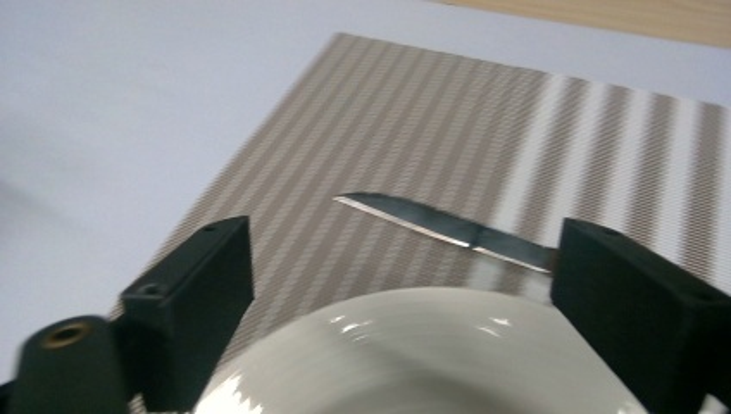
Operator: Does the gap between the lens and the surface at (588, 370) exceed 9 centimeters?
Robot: yes
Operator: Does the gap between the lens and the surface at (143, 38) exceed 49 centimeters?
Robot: no
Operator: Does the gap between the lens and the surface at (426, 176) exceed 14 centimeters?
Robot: yes
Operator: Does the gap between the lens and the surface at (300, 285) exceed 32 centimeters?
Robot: no
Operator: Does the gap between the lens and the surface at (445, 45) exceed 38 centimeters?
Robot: no
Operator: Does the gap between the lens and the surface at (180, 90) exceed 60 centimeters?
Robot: no
